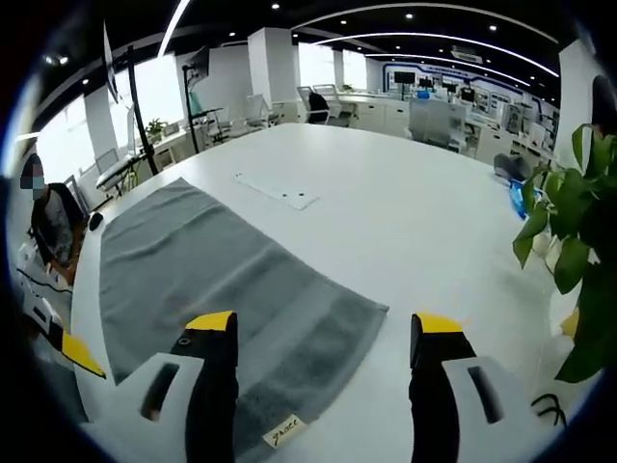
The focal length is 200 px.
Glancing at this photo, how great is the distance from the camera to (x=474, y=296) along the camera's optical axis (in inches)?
7.30

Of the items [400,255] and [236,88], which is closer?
[400,255]

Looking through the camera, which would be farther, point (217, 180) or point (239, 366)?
point (217, 180)

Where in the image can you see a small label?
(282, 431)

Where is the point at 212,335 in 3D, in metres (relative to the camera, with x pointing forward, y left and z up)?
(0.073, 0.048, -0.050)

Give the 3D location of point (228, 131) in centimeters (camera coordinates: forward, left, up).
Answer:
(292.3, 147.7, 153.9)

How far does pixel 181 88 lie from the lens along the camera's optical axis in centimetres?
317.9

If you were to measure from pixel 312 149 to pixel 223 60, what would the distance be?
522.8 cm

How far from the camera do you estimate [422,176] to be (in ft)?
1.450

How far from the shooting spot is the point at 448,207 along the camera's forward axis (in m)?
0.332

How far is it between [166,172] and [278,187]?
0.628m

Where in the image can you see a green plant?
[569, 241]

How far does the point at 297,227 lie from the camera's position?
0.319 metres

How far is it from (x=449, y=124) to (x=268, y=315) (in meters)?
2.305

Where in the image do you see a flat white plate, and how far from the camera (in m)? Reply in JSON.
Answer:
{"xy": [280, 191], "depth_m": 0.417}

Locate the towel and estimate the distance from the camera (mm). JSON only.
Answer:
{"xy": [202, 260], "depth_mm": 268}

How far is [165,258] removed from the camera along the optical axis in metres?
0.272

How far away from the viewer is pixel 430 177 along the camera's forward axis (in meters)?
0.435

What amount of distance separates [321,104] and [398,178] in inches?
95.01

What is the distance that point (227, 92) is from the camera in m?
3.880

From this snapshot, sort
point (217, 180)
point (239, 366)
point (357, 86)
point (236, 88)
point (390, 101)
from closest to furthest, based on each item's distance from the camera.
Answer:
point (239, 366), point (217, 180), point (390, 101), point (236, 88), point (357, 86)
